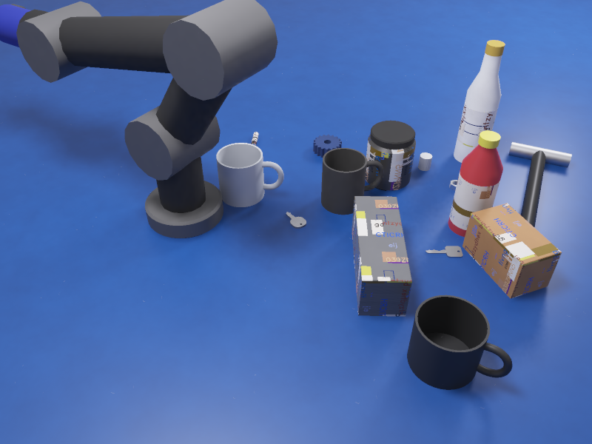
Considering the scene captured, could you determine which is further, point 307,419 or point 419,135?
point 419,135

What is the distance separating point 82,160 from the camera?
3.607 ft

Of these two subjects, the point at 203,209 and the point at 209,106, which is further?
the point at 203,209

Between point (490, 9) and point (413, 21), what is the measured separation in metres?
0.273

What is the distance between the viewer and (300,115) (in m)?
1.234

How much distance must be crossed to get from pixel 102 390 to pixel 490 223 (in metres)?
0.592

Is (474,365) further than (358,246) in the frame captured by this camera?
No

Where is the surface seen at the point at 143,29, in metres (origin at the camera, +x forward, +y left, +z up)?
(0.743, 0.202, 0.256)

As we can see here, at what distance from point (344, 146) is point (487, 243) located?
39.8 centimetres

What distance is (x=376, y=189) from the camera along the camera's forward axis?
1028mm

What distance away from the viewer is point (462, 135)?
3.494 feet

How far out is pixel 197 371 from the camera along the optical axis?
2.382 ft

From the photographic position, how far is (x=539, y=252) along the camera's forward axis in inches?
31.26

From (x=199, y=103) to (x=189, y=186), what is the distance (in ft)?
0.592

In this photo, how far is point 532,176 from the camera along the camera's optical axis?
3.341 feet

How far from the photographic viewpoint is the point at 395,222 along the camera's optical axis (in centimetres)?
84.3

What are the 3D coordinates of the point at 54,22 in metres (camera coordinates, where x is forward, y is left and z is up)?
(0.867, 0.374, 0.309)
